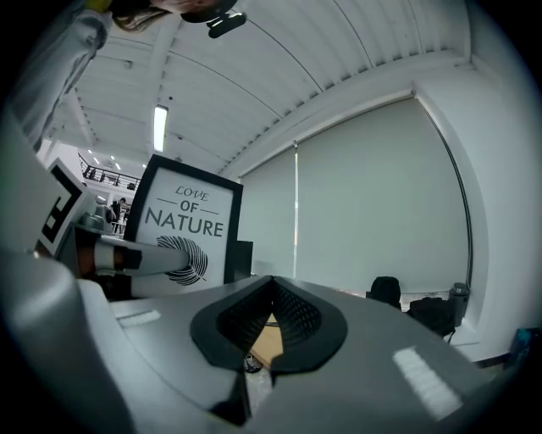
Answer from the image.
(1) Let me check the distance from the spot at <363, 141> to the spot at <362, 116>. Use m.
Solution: Approximately 0.37m.
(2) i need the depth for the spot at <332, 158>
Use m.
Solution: Approximately 1.34m.
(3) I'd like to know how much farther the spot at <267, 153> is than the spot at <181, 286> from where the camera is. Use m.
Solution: Approximately 1.98m.
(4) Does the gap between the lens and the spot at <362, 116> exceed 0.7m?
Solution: Yes.
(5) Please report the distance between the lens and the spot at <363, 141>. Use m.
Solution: Approximately 1.08m.
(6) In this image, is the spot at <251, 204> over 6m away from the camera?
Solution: No.
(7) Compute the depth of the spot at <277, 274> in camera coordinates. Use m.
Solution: Approximately 1.64m.
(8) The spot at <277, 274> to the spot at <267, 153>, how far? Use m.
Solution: Approximately 1.95m.
